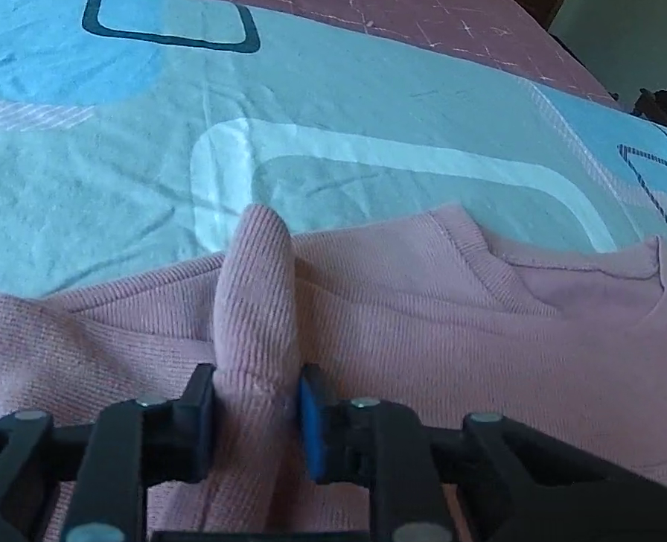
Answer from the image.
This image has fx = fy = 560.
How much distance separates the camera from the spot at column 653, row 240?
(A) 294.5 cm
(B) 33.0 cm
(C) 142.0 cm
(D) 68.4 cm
(B)
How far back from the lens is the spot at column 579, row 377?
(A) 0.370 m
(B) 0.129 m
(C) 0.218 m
(C)
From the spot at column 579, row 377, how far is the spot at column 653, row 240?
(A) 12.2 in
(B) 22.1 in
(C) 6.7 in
(C)
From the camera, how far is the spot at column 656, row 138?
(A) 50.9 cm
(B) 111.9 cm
(A)
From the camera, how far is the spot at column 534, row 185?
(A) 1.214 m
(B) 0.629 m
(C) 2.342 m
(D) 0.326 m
(D)
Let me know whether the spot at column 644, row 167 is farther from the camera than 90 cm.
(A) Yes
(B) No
(B)
